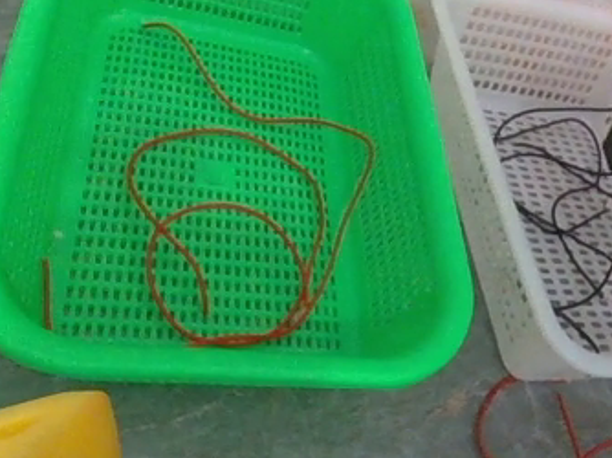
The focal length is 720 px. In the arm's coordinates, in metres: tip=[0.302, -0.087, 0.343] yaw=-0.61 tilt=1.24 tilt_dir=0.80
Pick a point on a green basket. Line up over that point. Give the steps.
Green basket: at (8, 173)
Going straight down, the gripper lands: below the image
Error right in the image ~ -0.108 m
Error up in the image ~ 0.196 m
Image right, in the arm's axes = (cos(yaw), sin(yaw)) = (cos(-0.61), sin(-0.61)) = (0.820, -0.573)
Image up, in the arm's axes = (-sin(yaw), cos(yaw)) = (0.573, 0.820)
Move = error right * image right + error up * image up = -0.108 * (0.820, -0.573) + 0.196 * (0.573, 0.820) = (0.024, 0.223) m
New position = tip + move = (0.302, -0.087) + (0.024, 0.223) = (0.326, 0.136) m
Length of the move = sqrt(0.024**2 + 0.223**2) = 0.224 m
Lined up to begin with (within 0.02 m)? 0.224 >= 0.02, so no
